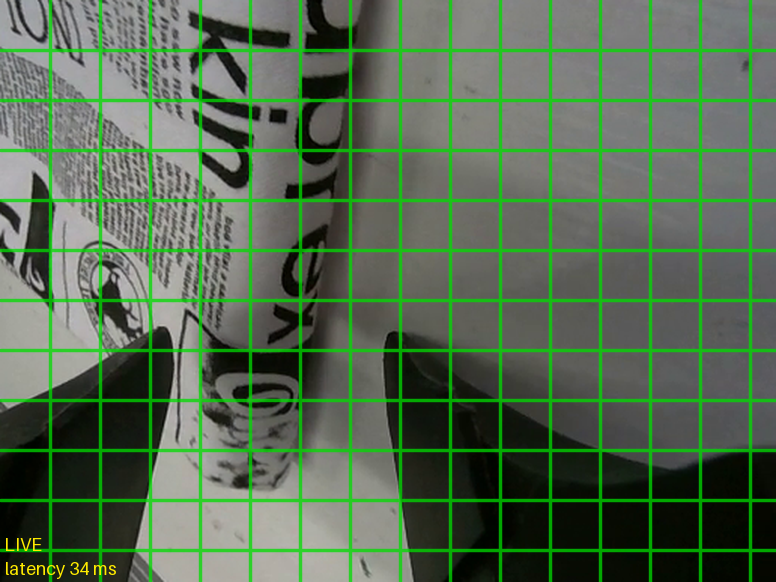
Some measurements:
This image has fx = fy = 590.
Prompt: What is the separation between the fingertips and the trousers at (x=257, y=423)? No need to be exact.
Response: 0.03 m

